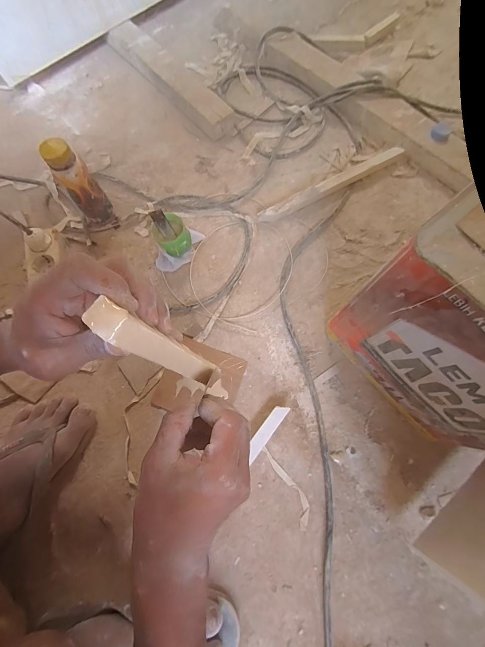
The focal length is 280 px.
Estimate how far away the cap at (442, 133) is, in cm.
52.6
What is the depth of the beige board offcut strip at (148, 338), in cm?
22.4
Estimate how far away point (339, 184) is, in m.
0.51
